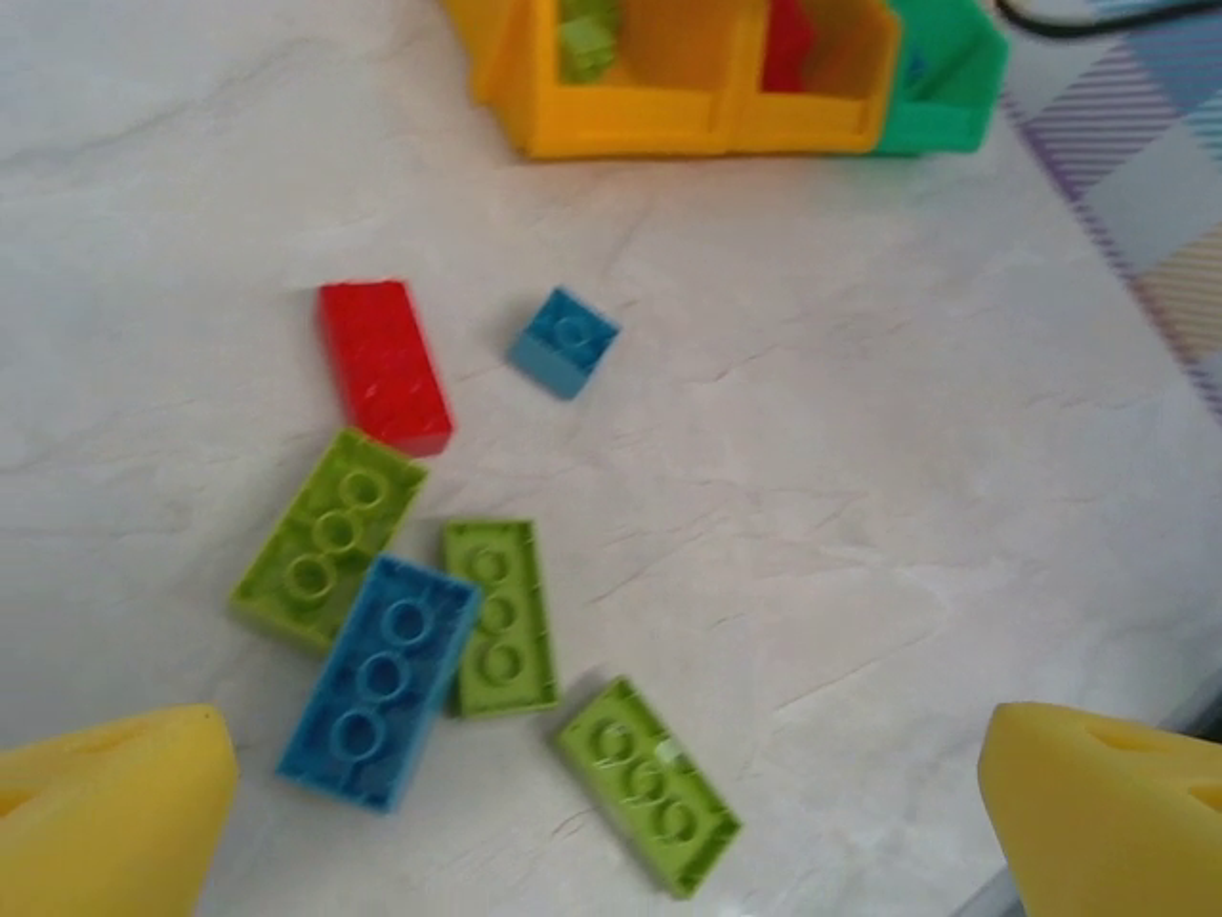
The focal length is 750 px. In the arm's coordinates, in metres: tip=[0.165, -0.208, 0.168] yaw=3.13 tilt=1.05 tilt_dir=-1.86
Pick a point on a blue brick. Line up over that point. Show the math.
Blue brick: at (354, 749)
Spot straight below the gripper: (368, 833)
Gap right in the image ≈ -0.011 m
Gap up in the image ≈ 0.018 m
Image right, in the arm's axes = (cos(yaw), sin(yaw)) = (cos(3.13), sin(3.13)) = (-1.000, 0.012)
Image up, in the arm's axes = (-sin(yaw), cos(yaw)) = (-0.012, -1.000)
Move = gap right · image right + gap up · image up = -0.011 · (-1.000, 0.012) + 0.018 · (-0.012, -1.000) = (0.011, -0.018) m
Target = tip + move = (0.165, -0.208) + (0.011, -0.018) = (0.176, -0.226) m
Length of the move = √(0.011² + (-0.018)²) = 0.021 m
Lined up before the move (within 0.02 m)? 0.021 ≥ 0.02, so no
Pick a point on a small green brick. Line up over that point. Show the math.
Small green brick: at (298, 587)
Spot straight below the gripper: (368, 833)
Gap right in the image ≈ -0.033 m
Gap up in the image ≈ 0.062 m
Image right, in the arm's axes = (cos(yaw), sin(yaw)) = (cos(3.13), sin(3.13)) = (-1.000, 0.012)
Image up, in the arm's axes = (-sin(yaw), cos(yaw)) = (-0.012, -1.000)
Move = gap right · image right + gap up · image up = -0.033 · (-1.000, 0.012) + 0.062 · (-0.012, -1.000) = (0.032, -0.062) m
Target = tip + move = (0.165, -0.208) + (0.032, -0.062) = (0.197, -0.270) m
Length of the move = √(0.032² + (-0.062)²) = 0.070 m
Lined up before the move (within 0.02 m)? 0.070 ≥ 0.02, so no
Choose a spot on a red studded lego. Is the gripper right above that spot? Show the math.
Red studded lego: at (375, 342)
Spot straight below the gripper: (368, 833)
Gap right in the image ≈ -0.025 m
Gap up in the image ≈ 0.150 m
Image right, in the arm's axes = (cos(yaw), sin(yaw)) = (cos(3.13), sin(3.13)) = (-1.000, 0.012)
Image up, in the arm's axes = (-sin(yaw), cos(yaw)) = (-0.012, -1.000)
Move = gap right · image right + gap up · image up = -0.025 · (-1.000, 0.012) + 0.150 · (-0.012, -1.000) = (0.023, -0.150) m
Target = tip + move = (0.165, -0.208) + (0.023, -0.150) = (0.188, -0.358) m
Length of the move = √(0.023² + (-0.150)²) = 0.152 m
Lined up (within 0.02 m)? 0.152 ≥ 0.02, so no
